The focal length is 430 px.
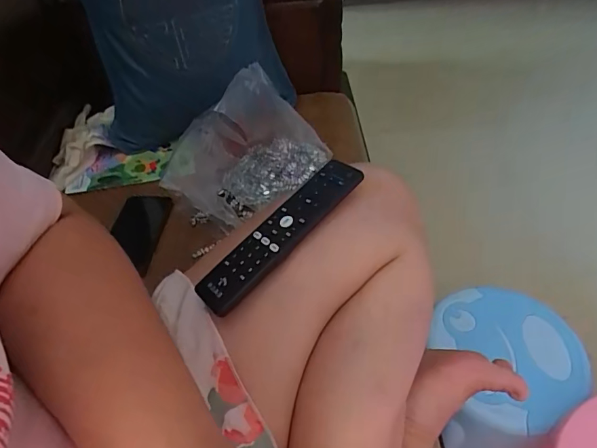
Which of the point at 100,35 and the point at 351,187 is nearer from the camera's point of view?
the point at 351,187

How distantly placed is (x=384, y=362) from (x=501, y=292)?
1.734 feet

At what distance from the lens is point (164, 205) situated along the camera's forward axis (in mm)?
725

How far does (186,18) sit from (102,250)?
769 millimetres

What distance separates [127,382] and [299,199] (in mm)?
216

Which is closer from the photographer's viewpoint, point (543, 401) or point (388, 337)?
point (388, 337)

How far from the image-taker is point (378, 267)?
368 millimetres

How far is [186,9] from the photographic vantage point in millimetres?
843

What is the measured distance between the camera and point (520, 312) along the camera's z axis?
0.74 metres

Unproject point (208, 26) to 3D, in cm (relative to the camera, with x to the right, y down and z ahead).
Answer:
(-18.0, -39.7, 86.6)

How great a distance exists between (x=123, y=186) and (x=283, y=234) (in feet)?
1.70

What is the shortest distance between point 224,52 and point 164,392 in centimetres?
83.8

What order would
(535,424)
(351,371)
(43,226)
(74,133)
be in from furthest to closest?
1. (74,133)
2. (535,424)
3. (351,371)
4. (43,226)

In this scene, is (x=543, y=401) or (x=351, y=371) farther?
(x=543, y=401)

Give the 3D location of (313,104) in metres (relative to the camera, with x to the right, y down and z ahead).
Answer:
(0.033, -0.269, 0.974)

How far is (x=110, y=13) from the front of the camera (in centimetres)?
66.2

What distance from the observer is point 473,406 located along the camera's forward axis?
662mm

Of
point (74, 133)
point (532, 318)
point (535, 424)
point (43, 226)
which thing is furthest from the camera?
point (74, 133)

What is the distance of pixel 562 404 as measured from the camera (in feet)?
2.13

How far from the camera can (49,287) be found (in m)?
0.24

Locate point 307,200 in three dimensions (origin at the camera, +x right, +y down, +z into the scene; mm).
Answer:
(8, -20, 370)

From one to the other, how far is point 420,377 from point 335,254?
0.20m

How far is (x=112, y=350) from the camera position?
0.21m
